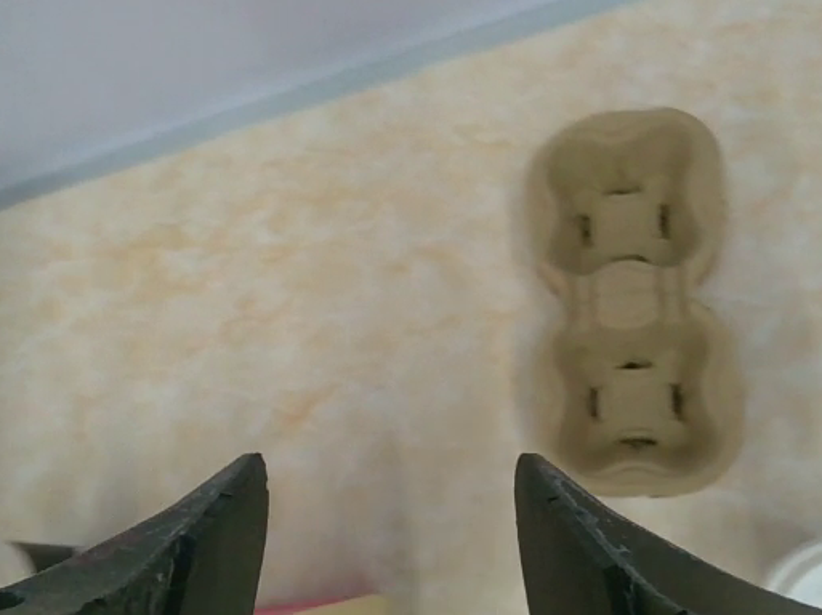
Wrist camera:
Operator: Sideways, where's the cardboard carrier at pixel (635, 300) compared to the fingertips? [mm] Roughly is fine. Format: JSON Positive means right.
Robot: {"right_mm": 126}
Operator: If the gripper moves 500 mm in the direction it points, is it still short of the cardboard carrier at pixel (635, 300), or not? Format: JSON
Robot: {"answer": false}
